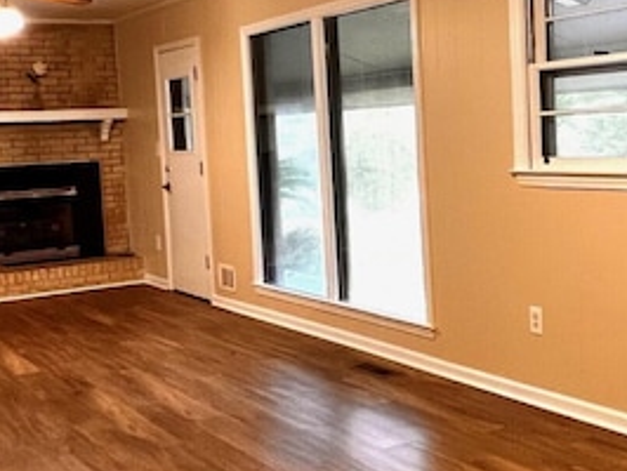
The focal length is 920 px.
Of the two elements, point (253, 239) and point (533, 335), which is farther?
point (253, 239)

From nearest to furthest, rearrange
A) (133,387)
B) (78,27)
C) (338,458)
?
(338,458)
(133,387)
(78,27)

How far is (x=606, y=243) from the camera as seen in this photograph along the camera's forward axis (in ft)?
11.9

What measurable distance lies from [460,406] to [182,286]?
12.7 feet

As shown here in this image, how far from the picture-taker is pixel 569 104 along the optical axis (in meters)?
3.85

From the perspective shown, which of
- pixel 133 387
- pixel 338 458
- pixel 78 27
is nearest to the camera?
pixel 338 458

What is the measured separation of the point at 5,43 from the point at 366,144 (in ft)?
13.4

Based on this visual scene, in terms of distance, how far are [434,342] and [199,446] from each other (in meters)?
1.39

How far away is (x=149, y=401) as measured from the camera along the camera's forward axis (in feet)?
15.1

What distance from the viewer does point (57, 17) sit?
7908 mm

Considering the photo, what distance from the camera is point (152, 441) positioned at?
400 centimetres

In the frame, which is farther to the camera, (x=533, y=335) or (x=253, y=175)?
(x=253, y=175)

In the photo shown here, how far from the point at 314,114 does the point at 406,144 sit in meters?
0.90

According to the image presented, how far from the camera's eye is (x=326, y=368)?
16.3ft

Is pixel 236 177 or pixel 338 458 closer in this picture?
pixel 338 458

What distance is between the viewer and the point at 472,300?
4409 mm

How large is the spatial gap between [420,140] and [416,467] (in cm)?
180

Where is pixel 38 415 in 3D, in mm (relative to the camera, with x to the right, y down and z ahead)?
(-1262, 832, 4498)

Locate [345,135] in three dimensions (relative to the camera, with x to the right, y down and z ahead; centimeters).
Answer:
(20, -60, 546)

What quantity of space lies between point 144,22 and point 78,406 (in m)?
4.05

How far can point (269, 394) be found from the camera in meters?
4.58

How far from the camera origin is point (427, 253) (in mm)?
4669

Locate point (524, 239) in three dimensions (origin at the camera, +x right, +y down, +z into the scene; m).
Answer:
(0.95, 0.02, 4.06)
